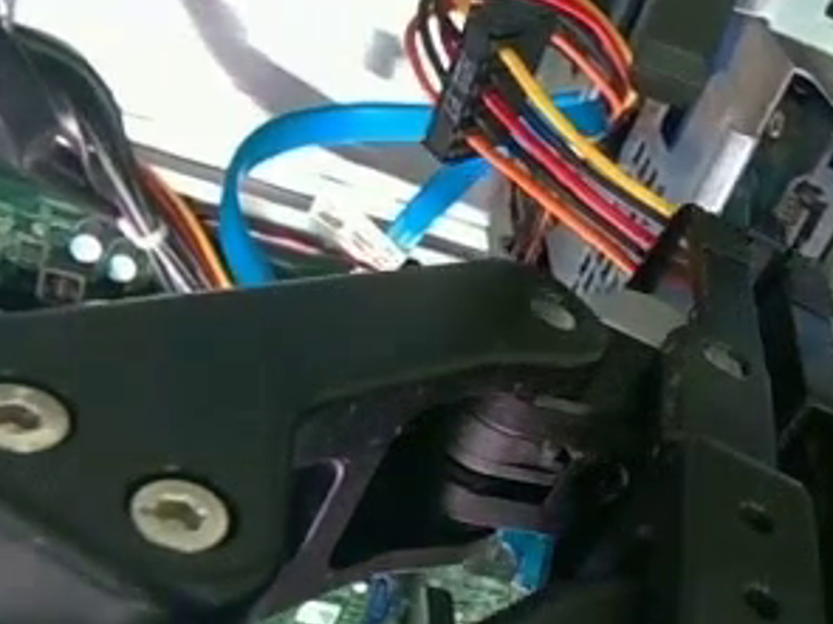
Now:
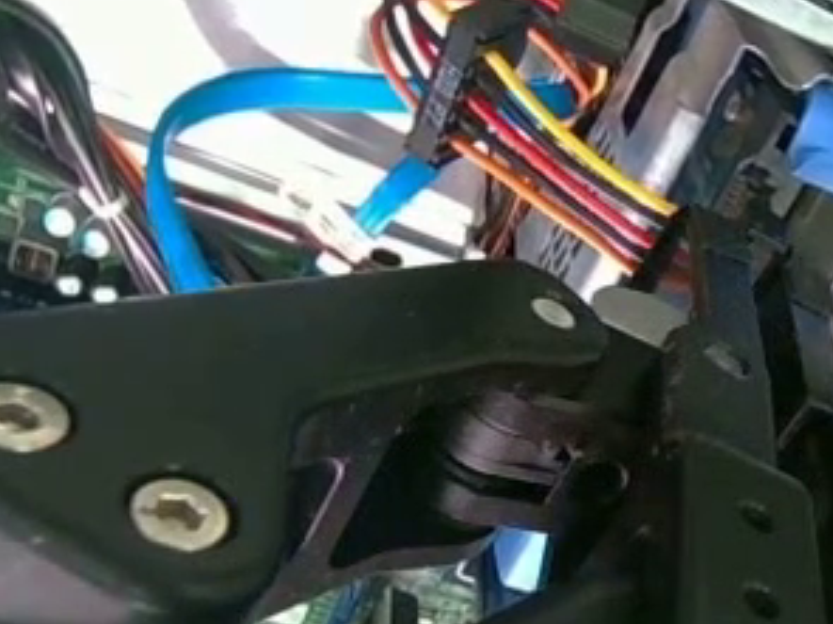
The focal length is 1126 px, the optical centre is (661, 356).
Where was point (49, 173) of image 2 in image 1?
[88, 207]
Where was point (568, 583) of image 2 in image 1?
on the gripper
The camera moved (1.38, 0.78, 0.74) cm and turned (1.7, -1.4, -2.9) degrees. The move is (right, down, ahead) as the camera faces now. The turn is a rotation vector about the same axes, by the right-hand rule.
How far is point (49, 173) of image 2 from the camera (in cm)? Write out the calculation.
Same point in image 1: (88, 207)
Lens distortion: small
With the camera's turn undone = (88, 207) rotated by (-1.7, 1.4, 2.9) degrees = (132, 215)
Shift in x = 132 - 49 = 83 px
Pixels from centre = 132 - 661 = -529 px
Depth = (focal length × move right - pixels from centre × move ahead) / shift = (1126 × 1.38 - (-529) × 0.74) / 83 = (1553.88 - (-391.46)) / 83 = 1945.34 / 83 = 23.4 cm
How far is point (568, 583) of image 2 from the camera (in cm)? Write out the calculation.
Same point in image 1: it moves with the camera, so can't triangulate
Depth ≈ 8.7 cm
